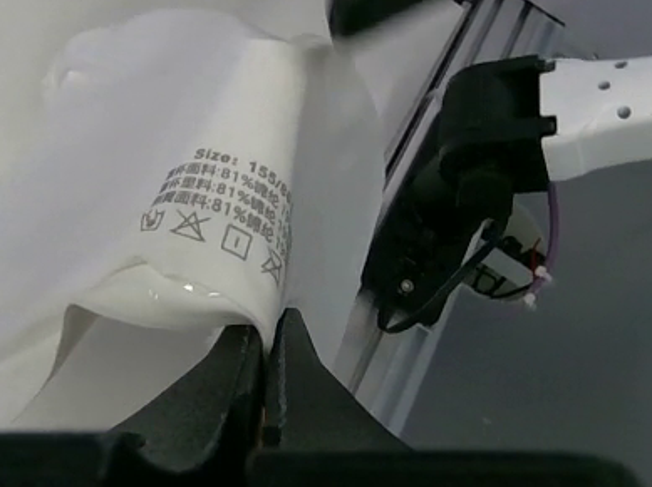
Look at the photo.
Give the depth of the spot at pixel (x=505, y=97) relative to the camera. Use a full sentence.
From the lens, the spot at pixel (x=505, y=97) is about 41.0 centimeters away.

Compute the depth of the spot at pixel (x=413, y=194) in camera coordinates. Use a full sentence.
In this image, the depth of the spot at pixel (x=413, y=194) is roughly 50.3 centimeters.

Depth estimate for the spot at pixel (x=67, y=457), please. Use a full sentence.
Judging by eye, the spot at pixel (x=67, y=457) is 3.3 centimeters from the camera.

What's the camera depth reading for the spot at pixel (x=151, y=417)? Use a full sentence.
Measured from the camera, the spot at pixel (x=151, y=417) is 8.4 centimeters away.

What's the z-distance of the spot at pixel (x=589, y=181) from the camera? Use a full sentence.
From where the picture was taken, the spot at pixel (x=589, y=181) is about 62.1 centimeters away.

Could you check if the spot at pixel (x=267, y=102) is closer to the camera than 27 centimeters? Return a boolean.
true

